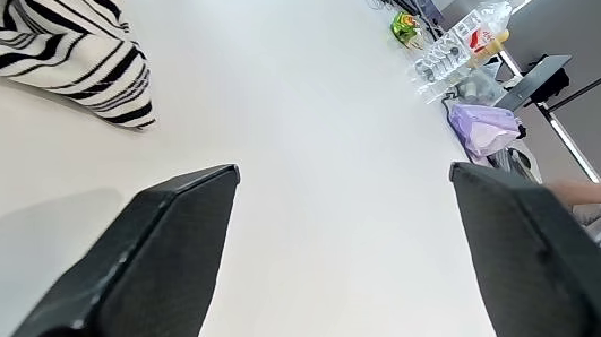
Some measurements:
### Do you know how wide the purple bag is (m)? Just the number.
0.121

